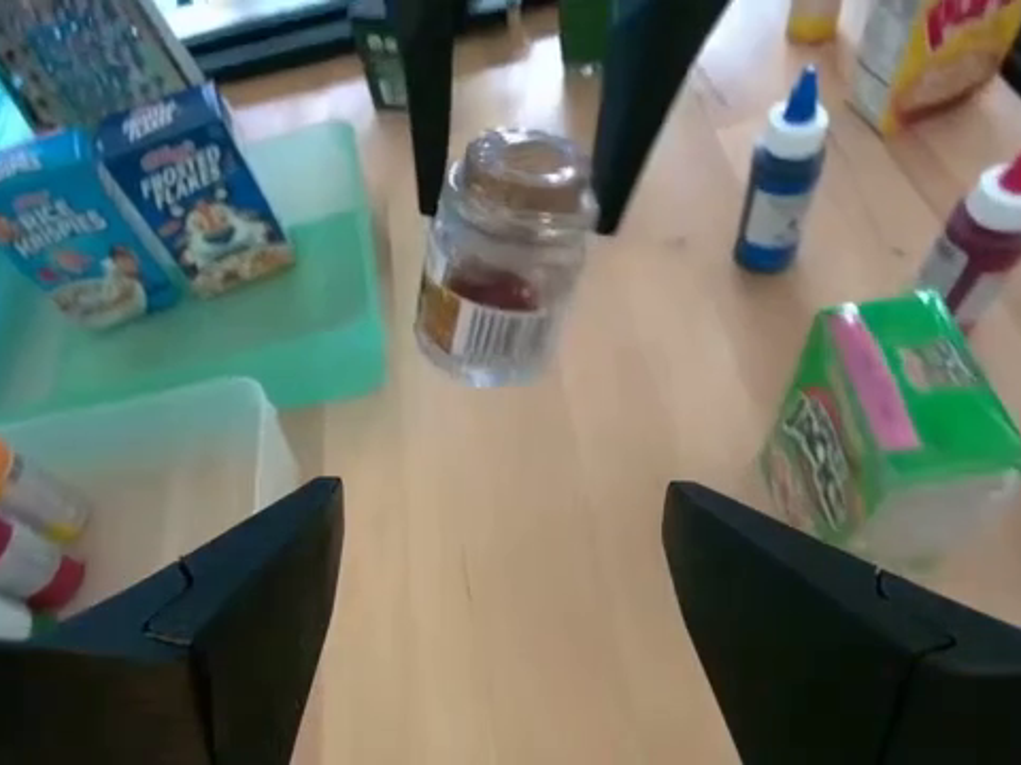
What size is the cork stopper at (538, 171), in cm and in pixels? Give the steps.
True size ≈ 2.9 cm
Edges: (462, 165), (587, 176)
Size in the image = √((587 − 462)² + (176 − 165)²) = 125 px
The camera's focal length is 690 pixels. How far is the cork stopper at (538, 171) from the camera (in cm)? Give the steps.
Depth = focal length × true size ÷ size in the image = 690 × 2.9 ÷ 125 = 16.0 cm
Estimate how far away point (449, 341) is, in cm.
17.5
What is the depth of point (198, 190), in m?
0.418
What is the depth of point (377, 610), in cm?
33.9
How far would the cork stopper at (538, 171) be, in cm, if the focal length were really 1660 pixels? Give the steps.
Depth = focal length × true size ÷ size in the image = 1660 × 2.9 ÷ 125 = 38.5 cm
